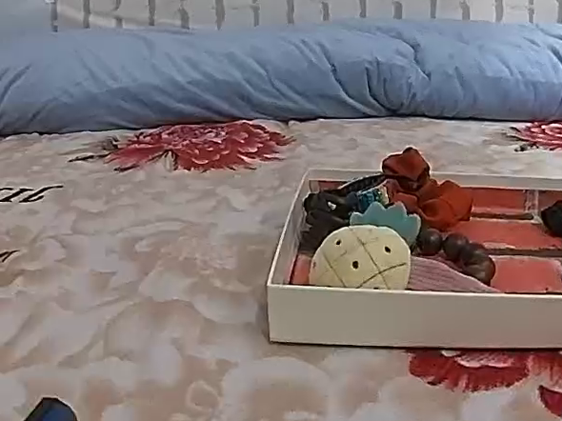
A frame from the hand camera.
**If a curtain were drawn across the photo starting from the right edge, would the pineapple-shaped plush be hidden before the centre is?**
Yes.

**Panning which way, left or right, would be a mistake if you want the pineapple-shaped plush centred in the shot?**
Left.

